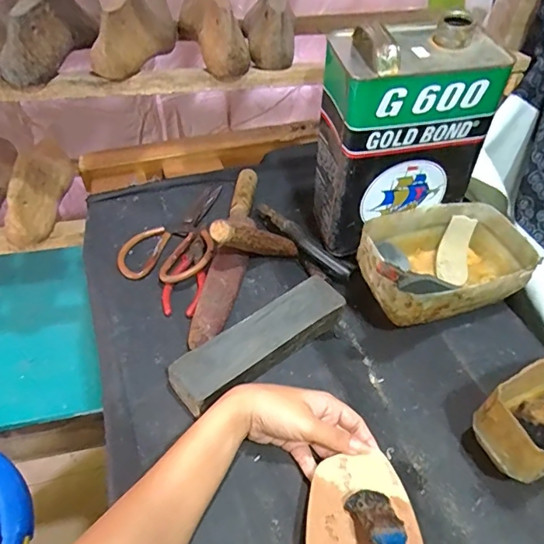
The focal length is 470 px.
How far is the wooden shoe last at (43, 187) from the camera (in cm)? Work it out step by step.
Edges: (54, 140), (12, 246)
Real size ~ 16.2 cm
Size in pixels = sqrt((54 - 12)**2 + (246 - 140)**2) = 114 px
Distance from the camera = focal length * real size / size in pixels = 470 * 16.2 / 114 = 66.8 cm
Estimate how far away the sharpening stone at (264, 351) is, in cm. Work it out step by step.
Edges: (175, 395), (334, 288)
Real size ~ 19.6 cm
Size in pixels = sqrt((334 - 175)**2 + (395 - 288)**2) = 192 px
Distance from the camera = focal length * real size / size in pixels = 470 * 19.6 / 192 = 48.0 cm
